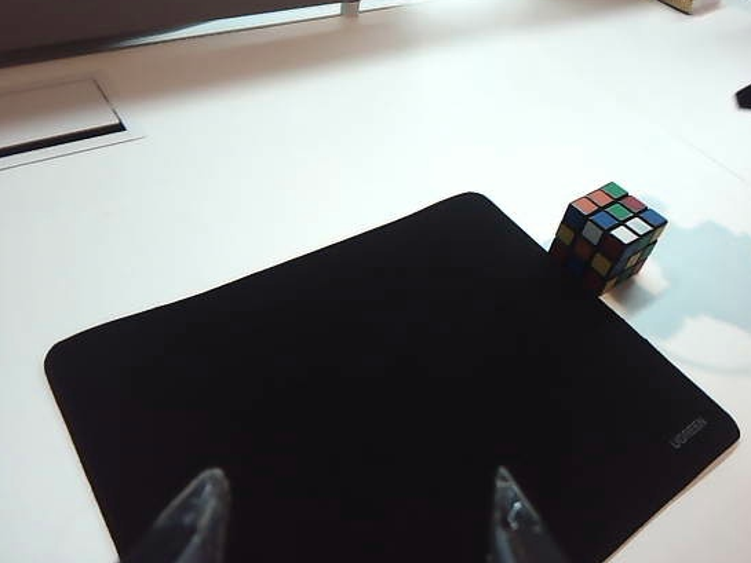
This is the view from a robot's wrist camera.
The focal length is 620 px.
Distance of the cube seen at (607, 237) from the lens? Measure in cm. Number only.
=> 47.1
Is the cube seen at (607, 237) sitting left or right of the fingertips?
=> right
